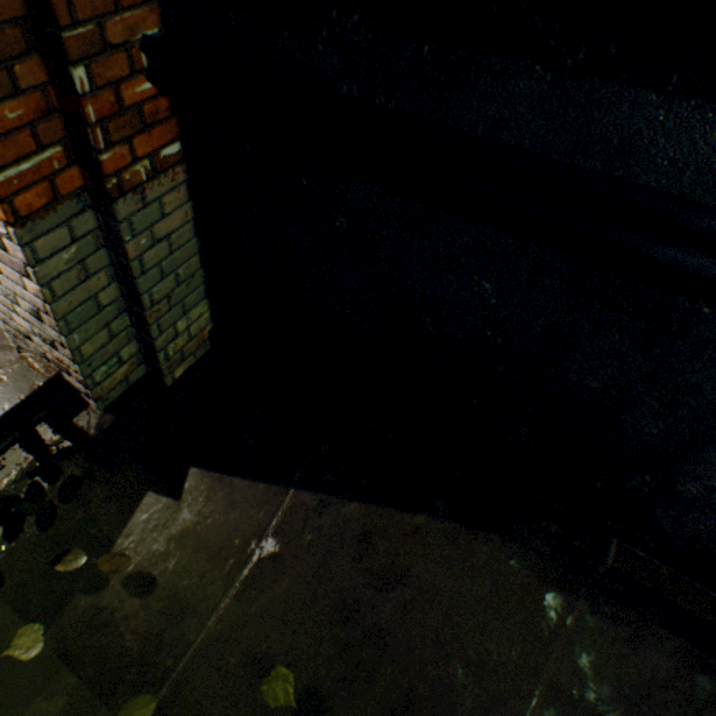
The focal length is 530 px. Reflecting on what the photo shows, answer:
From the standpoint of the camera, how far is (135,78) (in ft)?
5.14

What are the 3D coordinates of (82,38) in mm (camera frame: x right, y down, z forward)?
(-786, -911, 1355)

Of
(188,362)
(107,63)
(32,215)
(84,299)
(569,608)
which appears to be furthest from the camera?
(188,362)

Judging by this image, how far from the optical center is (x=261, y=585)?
246 cm

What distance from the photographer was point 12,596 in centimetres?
239

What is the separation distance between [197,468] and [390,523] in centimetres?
99

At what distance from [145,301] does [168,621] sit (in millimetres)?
1399

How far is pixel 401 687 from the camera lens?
2289 mm

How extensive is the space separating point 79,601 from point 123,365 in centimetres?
105

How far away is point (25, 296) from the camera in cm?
200

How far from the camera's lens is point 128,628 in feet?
7.73

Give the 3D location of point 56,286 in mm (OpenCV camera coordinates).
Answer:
(-1142, -274, 1890)

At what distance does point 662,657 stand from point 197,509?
2000 millimetres

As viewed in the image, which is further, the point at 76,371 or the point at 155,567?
the point at 155,567

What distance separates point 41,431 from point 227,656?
60.1 inches

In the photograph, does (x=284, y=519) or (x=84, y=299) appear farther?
(x=284, y=519)

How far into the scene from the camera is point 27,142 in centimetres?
152

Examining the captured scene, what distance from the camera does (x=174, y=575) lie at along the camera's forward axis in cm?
247

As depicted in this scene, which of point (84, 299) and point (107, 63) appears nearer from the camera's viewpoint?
point (107, 63)

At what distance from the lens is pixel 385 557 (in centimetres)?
244

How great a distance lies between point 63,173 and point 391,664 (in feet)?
7.49

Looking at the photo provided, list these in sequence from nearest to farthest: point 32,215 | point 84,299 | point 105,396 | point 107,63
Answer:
point 107,63 → point 32,215 → point 84,299 → point 105,396

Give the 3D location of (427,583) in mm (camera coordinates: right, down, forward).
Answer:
(285, 945, 2392)
